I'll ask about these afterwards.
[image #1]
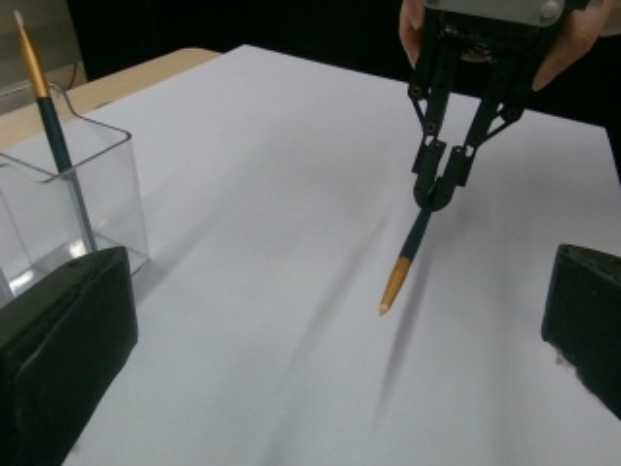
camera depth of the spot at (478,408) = 21.1 centimeters
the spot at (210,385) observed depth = 20.3 centimeters
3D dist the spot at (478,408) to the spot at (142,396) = 16.3 centimeters
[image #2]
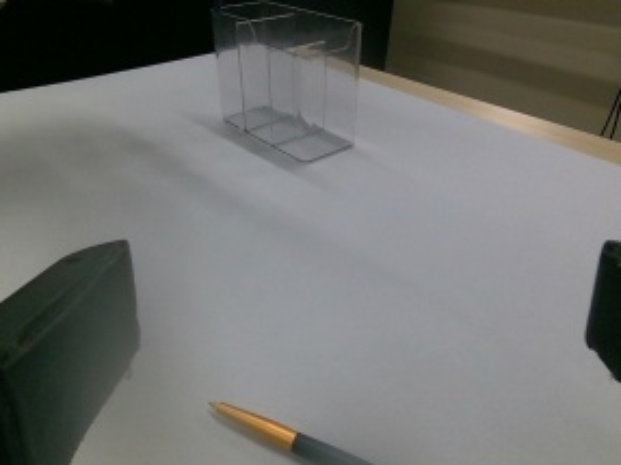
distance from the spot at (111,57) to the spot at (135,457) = 78.2 centimeters
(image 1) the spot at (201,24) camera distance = 139.3 centimeters
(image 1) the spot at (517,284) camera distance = 28.5 centimeters
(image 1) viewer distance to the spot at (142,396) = 19.4 centimeters
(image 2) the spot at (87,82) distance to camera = 54.9 centimeters
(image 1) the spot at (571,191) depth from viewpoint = 39.1 centimeters
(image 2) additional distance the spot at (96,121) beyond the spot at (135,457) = 27.2 centimeters
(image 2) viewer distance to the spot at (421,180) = 35.3 centimeters
